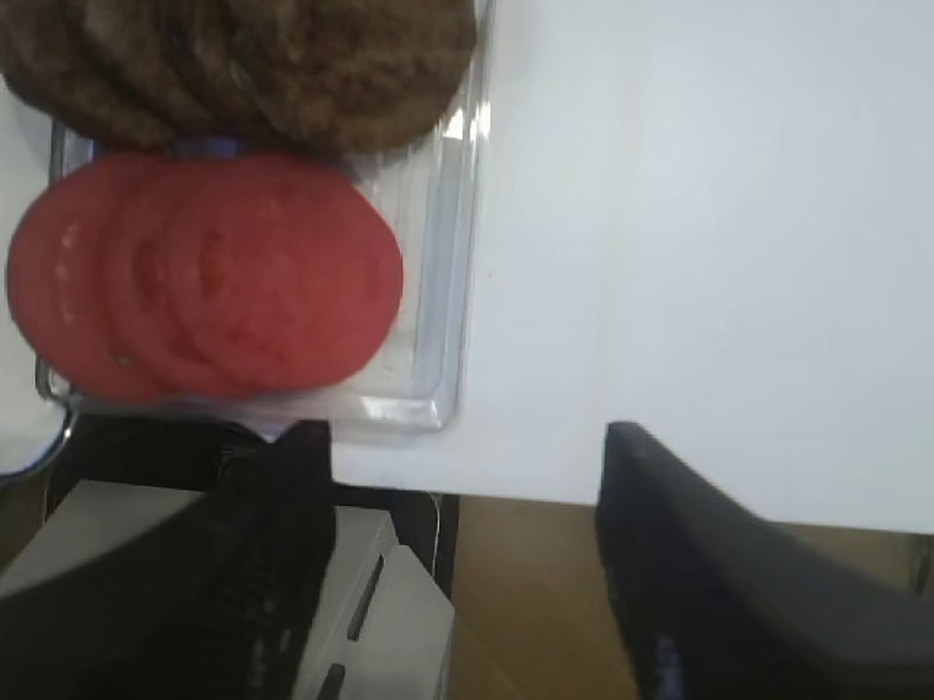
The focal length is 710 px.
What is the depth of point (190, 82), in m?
0.22
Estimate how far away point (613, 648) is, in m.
1.03
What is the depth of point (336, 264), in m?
0.25
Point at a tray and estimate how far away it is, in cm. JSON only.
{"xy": [419, 185], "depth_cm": 27.2}
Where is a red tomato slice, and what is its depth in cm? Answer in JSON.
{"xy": [286, 266], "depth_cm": 24.0}
